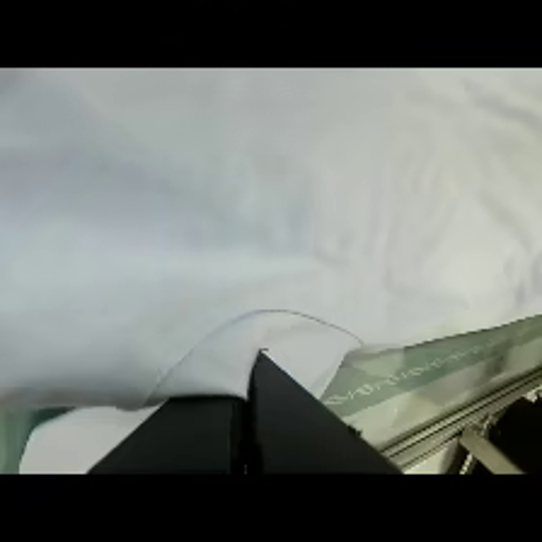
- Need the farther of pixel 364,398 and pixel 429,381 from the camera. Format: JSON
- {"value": "pixel 429,381"}
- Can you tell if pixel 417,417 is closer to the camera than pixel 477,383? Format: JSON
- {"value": true}
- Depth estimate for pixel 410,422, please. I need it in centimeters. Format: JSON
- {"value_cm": 49.3}
